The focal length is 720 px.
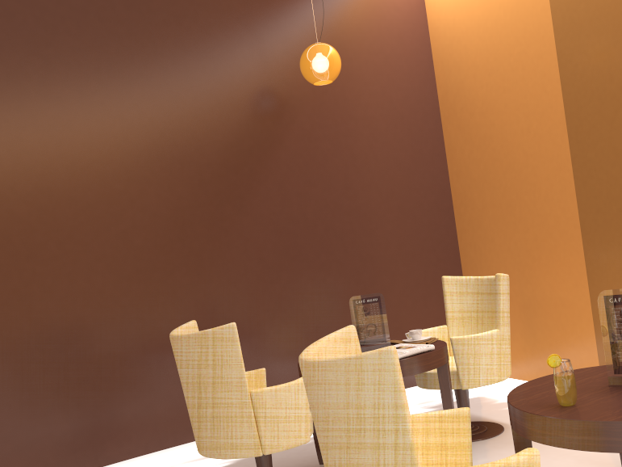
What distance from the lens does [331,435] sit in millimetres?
1962

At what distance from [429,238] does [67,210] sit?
2893 mm

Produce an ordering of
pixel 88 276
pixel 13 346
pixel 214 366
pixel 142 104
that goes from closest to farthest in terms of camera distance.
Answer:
1. pixel 214 366
2. pixel 13 346
3. pixel 88 276
4. pixel 142 104

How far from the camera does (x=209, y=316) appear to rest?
17.1 ft

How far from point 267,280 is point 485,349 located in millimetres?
1837

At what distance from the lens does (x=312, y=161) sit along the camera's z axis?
5691 millimetres

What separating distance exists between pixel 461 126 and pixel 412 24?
1003mm

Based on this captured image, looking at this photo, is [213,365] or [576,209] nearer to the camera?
[213,365]

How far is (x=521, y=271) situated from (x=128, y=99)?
3.12 metres

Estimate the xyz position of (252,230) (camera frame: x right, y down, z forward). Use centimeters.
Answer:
(-44, -2, 543)

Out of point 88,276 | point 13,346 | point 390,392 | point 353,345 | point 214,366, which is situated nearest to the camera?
point 390,392

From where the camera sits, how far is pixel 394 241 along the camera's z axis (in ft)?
19.4

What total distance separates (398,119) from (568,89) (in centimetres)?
164

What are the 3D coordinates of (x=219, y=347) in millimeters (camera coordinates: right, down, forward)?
(-439, 547, 3423)

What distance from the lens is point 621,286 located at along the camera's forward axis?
4.42 m

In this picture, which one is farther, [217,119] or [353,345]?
[217,119]

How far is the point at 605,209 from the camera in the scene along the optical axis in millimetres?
4482

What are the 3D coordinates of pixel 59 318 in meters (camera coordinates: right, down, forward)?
(-1.63, 0.55, 4.68)

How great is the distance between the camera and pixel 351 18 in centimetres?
593

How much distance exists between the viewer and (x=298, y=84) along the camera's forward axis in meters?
5.70

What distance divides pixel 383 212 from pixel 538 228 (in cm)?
131

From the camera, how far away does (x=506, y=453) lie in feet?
13.2
